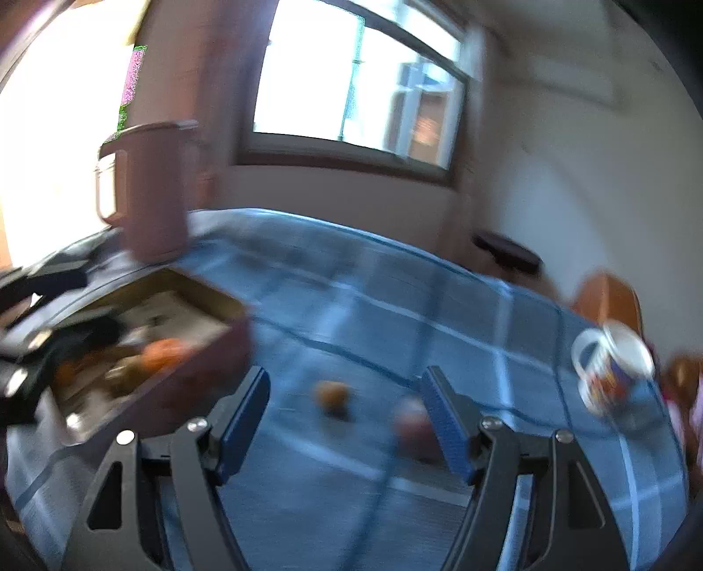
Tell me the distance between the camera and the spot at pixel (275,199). I'd estimate 121.0 centimetres.
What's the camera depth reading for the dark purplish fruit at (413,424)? Its depth is about 16.5 centimetres.
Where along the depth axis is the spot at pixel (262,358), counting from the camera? It's 23.9 centimetres away.
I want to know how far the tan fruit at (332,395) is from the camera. The camera is 19.5 centimetres from the tan fruit at (332,395).
